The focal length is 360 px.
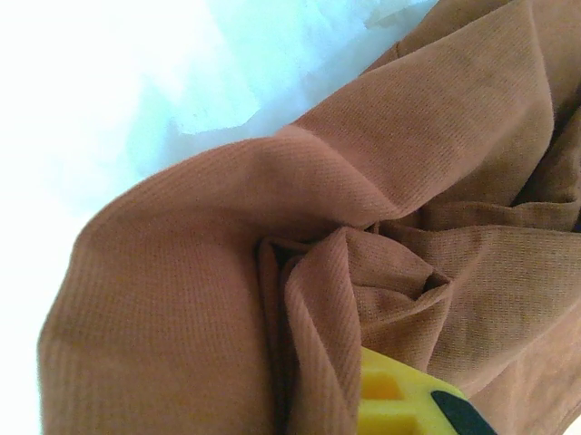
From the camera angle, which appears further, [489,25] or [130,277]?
[489,25]

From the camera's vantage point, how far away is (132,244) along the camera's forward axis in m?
0.066

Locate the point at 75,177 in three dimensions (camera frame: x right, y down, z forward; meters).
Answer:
(-0.059, -0.012, 0.100)

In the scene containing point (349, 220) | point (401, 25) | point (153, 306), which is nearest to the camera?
point (153, 306)

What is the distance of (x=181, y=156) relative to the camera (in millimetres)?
110

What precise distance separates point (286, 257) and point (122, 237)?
4.1 cm

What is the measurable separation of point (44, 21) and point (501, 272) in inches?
5.94

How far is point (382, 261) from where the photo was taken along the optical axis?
0.334 feet

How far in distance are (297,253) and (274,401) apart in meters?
0.038

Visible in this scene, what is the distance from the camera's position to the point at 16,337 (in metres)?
0.102

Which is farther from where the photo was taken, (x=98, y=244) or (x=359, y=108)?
(x=359, y=108)

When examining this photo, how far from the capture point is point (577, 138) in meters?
0.132

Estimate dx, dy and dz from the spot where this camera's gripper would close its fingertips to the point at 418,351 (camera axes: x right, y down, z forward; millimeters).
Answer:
(38, 4, 9)

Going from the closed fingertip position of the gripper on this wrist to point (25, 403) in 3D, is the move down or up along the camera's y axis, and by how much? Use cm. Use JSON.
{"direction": "down", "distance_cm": 2.1}

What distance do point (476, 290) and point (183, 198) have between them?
0.098 metres

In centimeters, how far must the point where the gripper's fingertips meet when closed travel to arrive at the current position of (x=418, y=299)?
4.3

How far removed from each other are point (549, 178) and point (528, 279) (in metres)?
0.044

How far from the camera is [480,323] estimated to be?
11.4 cm

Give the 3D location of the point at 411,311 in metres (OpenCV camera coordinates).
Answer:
(0.037, 0.026, 0.104)

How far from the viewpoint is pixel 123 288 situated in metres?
0.060

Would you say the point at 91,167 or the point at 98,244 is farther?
the point at 91,167

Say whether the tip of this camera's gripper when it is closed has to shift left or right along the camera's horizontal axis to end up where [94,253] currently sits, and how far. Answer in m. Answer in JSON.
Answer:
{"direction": "left", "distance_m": 0.034}

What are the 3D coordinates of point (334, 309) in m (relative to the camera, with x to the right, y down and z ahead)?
(0.010, 0.017, 0.070)

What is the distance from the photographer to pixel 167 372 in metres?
0.054

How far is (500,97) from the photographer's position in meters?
0.101

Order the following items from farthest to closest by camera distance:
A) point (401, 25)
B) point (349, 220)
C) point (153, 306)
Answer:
point (401, 25), point (349, 220), point (153, 306)

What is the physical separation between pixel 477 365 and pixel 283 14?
129 millimetres
